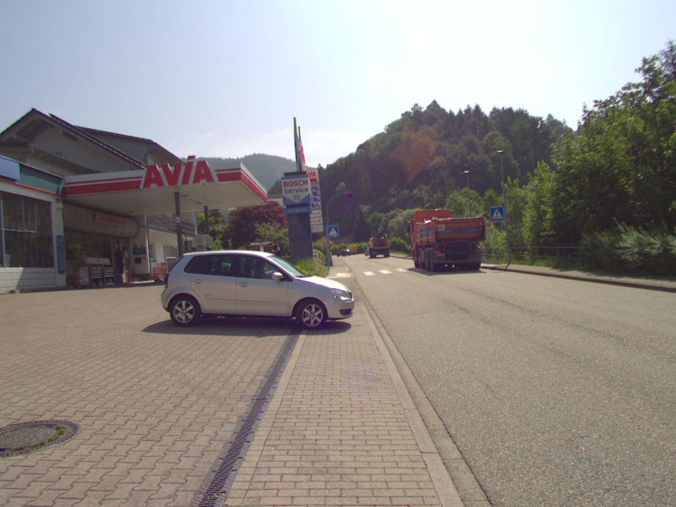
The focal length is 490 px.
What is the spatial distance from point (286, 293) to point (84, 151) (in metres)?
25.6

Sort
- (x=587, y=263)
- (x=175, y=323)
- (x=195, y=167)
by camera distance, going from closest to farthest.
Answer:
(x=175, y=323) < (x=587, y=263) < (x=195, y=167)

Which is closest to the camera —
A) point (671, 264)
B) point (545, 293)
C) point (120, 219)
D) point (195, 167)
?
point (545, 293)

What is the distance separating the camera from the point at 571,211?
22.7 m

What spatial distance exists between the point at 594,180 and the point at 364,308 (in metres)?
12.7

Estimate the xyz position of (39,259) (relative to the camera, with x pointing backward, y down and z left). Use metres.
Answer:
(-20.79, 0.22, 12.88)

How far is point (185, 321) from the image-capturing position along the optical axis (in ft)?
30.6

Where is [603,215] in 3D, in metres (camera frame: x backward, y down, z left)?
(-19.60, -1.50, -10.63)

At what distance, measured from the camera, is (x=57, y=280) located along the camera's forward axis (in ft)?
66.7

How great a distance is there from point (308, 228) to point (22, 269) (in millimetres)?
10999

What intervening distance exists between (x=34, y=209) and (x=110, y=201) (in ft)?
12.4

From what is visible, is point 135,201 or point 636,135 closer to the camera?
point 636,135

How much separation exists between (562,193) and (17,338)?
20349mm

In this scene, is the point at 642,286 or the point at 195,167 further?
the point at 195,167

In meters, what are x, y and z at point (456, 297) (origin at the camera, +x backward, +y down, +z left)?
(-13.50, 1.18, -3.28)

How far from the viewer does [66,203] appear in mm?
22296

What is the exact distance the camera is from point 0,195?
1734 cm

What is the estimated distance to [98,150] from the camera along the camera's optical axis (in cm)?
2757

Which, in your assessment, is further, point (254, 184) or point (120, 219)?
point (120, 219)

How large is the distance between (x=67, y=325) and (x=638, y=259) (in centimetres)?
1559

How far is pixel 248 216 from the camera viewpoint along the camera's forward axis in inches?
2135

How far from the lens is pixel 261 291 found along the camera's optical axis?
30.0 ft

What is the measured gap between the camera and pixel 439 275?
23.4m
